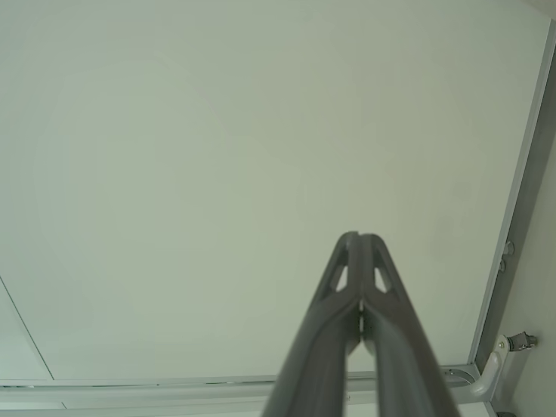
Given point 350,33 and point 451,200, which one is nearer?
point 350,33

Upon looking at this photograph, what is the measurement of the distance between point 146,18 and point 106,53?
98 millimetres

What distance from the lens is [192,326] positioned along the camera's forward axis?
0.98 meters

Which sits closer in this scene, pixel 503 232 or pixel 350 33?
pixel 350 33

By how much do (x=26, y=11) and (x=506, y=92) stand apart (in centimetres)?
85.9

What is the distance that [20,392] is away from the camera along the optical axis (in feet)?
3.56

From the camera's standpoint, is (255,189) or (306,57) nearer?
(306,57)

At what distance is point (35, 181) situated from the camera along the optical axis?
836mm

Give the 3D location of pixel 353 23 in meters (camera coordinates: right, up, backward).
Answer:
(0.130, 0.321, -0.632)

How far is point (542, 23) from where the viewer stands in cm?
58.0

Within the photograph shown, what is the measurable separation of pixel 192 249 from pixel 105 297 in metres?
0.26

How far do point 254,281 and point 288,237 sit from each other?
148 mm

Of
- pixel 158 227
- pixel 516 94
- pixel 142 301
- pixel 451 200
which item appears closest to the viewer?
pixel 516 94

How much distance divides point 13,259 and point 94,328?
9.63 inches

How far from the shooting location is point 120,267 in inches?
36.05

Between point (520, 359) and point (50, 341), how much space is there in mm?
1193

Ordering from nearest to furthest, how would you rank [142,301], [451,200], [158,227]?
1. [451,200]
2. [158,227]
3. [142,301]

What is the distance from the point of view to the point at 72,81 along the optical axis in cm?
73.5

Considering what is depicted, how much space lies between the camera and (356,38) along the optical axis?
641 mm

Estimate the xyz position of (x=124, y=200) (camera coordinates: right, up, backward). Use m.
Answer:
(-0.312, 0.015, -0.835)

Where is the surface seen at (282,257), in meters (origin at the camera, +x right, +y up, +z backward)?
(0.012, -0.115, -0.864)

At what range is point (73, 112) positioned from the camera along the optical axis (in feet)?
2.50

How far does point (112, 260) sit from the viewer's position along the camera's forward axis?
35.72 inches
